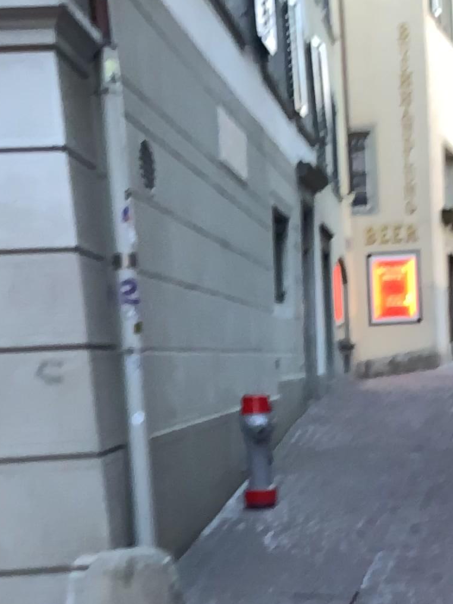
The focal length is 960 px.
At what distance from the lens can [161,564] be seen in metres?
3.89

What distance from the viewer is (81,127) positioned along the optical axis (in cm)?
424

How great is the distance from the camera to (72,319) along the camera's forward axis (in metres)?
4.05

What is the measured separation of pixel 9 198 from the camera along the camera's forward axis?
4075mm

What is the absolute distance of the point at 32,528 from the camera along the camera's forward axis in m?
3.97

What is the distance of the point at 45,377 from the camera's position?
4022 mm

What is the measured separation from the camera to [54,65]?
421cm
